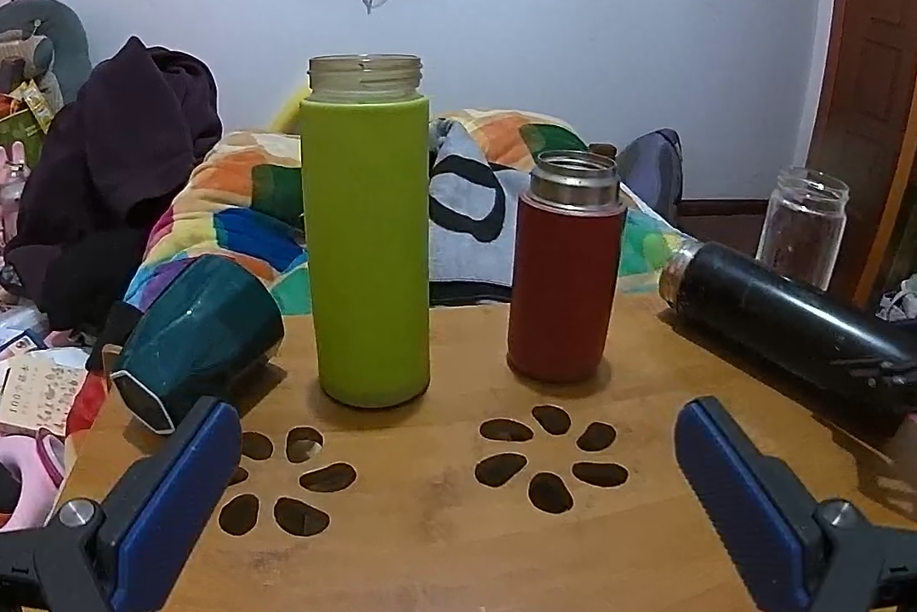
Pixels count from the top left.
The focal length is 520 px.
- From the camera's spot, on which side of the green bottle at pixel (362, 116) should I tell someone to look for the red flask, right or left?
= right
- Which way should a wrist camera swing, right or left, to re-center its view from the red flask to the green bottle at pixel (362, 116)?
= left
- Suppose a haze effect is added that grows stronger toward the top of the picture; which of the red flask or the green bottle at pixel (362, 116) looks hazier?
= the green bottle
